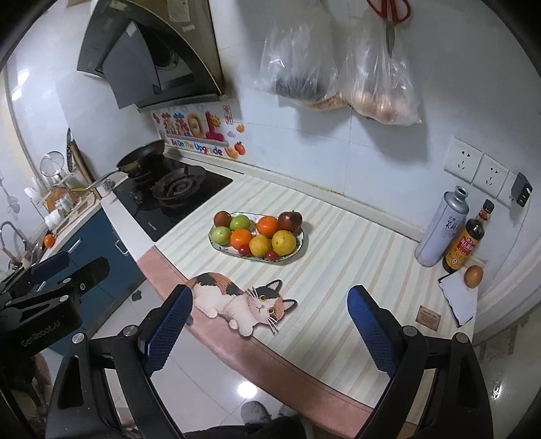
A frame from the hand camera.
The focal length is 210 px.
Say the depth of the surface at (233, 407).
That's 83.6 centimetres.

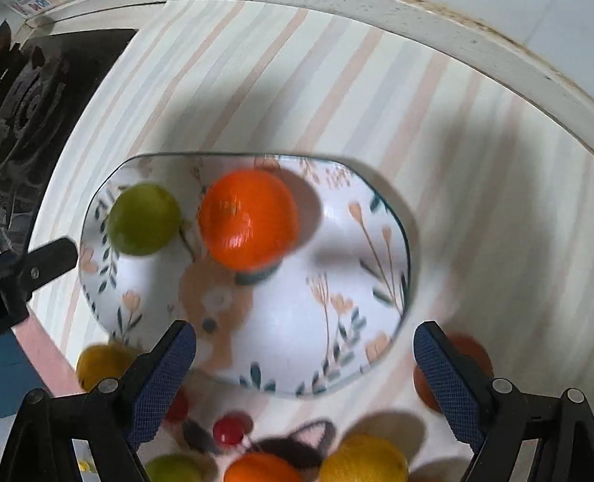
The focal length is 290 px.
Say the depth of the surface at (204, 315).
That's 21.6 centimetres.

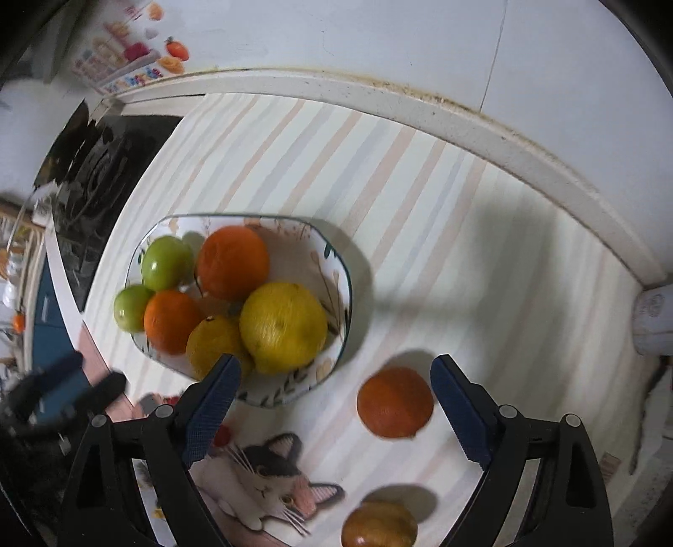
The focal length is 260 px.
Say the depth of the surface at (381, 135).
That's 24.1 centimetres.

